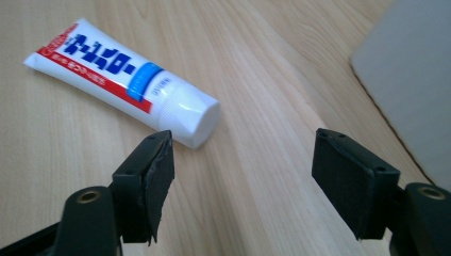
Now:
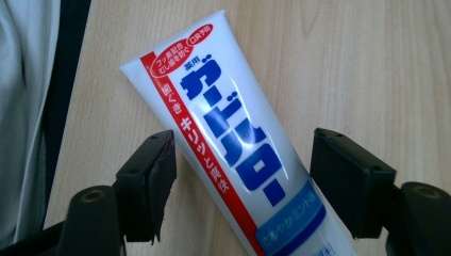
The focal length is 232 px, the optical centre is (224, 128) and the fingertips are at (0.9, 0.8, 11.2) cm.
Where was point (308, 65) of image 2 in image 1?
[152, 30]
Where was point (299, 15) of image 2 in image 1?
[135, 8]
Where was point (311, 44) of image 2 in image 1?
[149, 20]
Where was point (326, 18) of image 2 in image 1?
[153, 6]
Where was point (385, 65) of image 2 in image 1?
[200, 20]
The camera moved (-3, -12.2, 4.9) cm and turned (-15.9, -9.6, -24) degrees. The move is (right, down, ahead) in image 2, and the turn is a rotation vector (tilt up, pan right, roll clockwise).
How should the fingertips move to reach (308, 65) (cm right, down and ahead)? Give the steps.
Match in image 1: (152, 30)
Lens distortion: small
Corrected for the turn = (152, 30) rotated by (15.9, 9.6, 24) degrees = (250, -71)
Parallax in y = -71 - 65 = -136 px
Pixels from centre = -71 - 128 = -199 px
Depth = (focal length * move down - pixels from centre * move ahead) / parallax = (232 * (-12.2) - (-199) * 4.9) / (-136) = (-2830.4 - (-975.1)) / (-136) = -1855.3 / (-136) = 13.6 cm
Right of the camera = (x - centre x) * depth / focal length = (308 - 224) * 13.6 / 232 = 4.9 cm
Down from the camera = (y - centre y) * depth / focal length = (65 - 128) * 13.6 / 232 = -3.7 cm
From the fingertips = (right, down, depth) - fingertips = (4.9, -3.7, 13.6) - (0.9, 0.8, 11.2) = (4.0, -4.5, 2.4) cm
Between the fingers? no
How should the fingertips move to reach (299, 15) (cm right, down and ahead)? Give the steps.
Match in image 1: (135, 8)
Lens distortion: small
Corrected for the turn = (135, 8) rotated by (15.9, 9.6, 24) degrees = (242, -107)
Parallax in y = -107 - 15 = -122 px
Pixels from centre = -107 - 128 = -235 px
Depth = (focal length * move down - pixels from centre * move ahead) / parallax = (232 * (-12.2) - (-235) * 4.9) / (-122) = (-2830.4 - (-1151.5)) / (-122) = -1678.9 / (-122) = 13.8 cm
Right of the camera = (x - centre x) * depth / focal length = (299 - 224) * 13.8 / 232 = 4.5 cm
Down from the camera = (y - centre y) * depth / focal length = (15 - 128) * 13.8 / 232 = -6.7 cm
From the fingertips = (right, down, depth) - fingertips = (4.5, -6.7, 13.8) - (0.9, 0.8, 11.2) = (3.6, -7.5, 2.6) cm
Between the fingers? no
